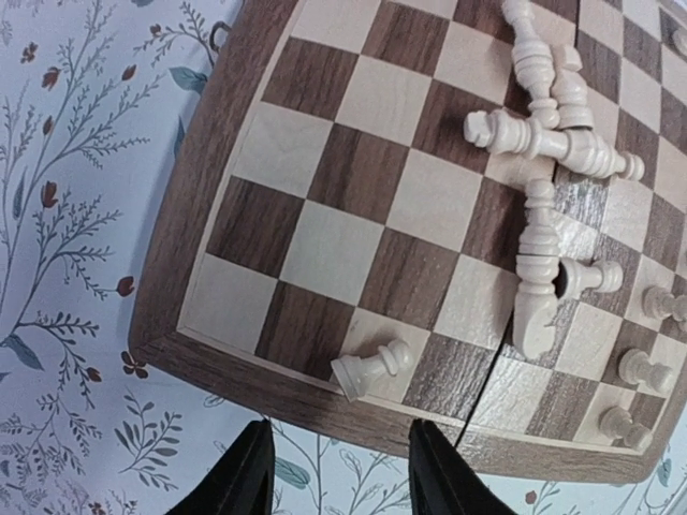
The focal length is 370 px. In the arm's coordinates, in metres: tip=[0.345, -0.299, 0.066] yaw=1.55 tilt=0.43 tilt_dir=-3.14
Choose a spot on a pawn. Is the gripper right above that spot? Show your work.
Pawn: at (356, 372)
Where the gripper would land: (343, 388)
Offset right in the picture ≈ 0.005 m
Offset up in the picture ≈ 0.011 m
Picture right, in the arm's axes = (cos(yaw), sin(yaw)) = (cos(1.55), sin(1.55)) = (0.021, 1.000)
Picture up, in the arm's axes = (-sin(yaw), cos(yaw)) = (-1.000, 0.021)
Move = offset right × picture right + offset up × picture up = 0.005 × (0.021, 1.000) + 0.011 × (-1.000, 0.021) = (-0.011, 0.005) m
Target = tip + move = (0.345, -0.299) + (-0.011, 0.005) = (0.334, -0.294) m
Distance to move = √((-0.011)² + 0.005²) = 0.012 m
Lined up (within 0.02 m)? 0.012 < 0.02, so yes
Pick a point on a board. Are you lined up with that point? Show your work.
Board: at (349, 227)
Where the gripper would land: (343, 388)
Offset right in the picture ≈ 0.002 m
Offset up in the picture ≈ 0.060 m
Picture right, in the arm's axes = (cos(yaw), sin(yaw)) = (cos(1.55), sin(1.55)) = (0.021, 1.000)
Picture up, in the arm's axes = (-sin(yaw), cos(yaw)) = (-1.000, 0.021)
Move = offset right × picture right + offset up × picture up = 0.002 × (0.021, 1.000) + 0.060 × (-1.000, 0.021) = (-0.060, 0.003) m
Target = tip + move = (0.345, -0.299) + (-0.060, 0.003) = (0.285, -0.296) m
Distance to move = √((-0.060)² + 0.003²) = 0.060 m
Lined up (within 0.02 m)? 0.060 ≥ 0.02, so no
